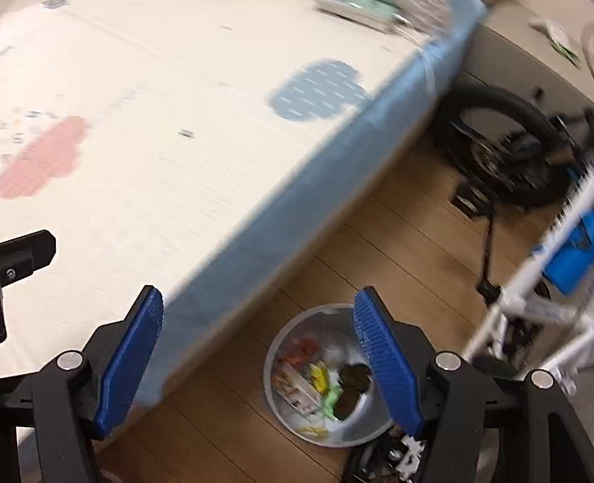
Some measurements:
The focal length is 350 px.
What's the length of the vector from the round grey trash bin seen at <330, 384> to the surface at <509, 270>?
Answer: About 610 mm.
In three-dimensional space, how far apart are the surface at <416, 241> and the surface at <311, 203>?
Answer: About 539 mm.
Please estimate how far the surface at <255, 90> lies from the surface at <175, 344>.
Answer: About 337 mm.
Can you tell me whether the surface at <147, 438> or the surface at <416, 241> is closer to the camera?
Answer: The surface at <147, 438>.
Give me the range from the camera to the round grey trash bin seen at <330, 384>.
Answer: About 695 mm.
